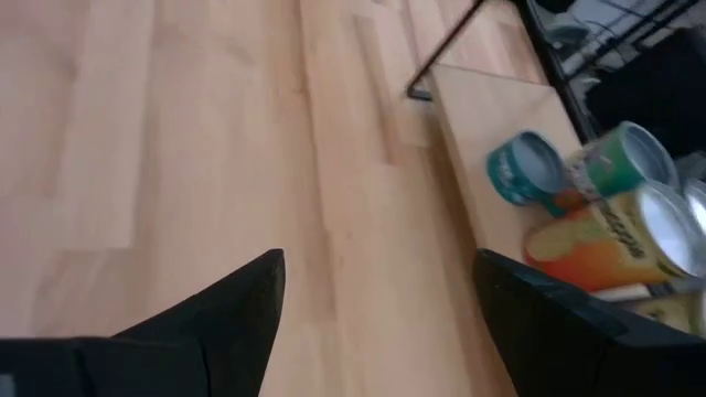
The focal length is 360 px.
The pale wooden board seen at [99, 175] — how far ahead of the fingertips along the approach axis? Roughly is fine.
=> Around 14 cm to go.
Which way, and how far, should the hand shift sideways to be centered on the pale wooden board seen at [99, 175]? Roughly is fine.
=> Maybe 19 cm to the left.
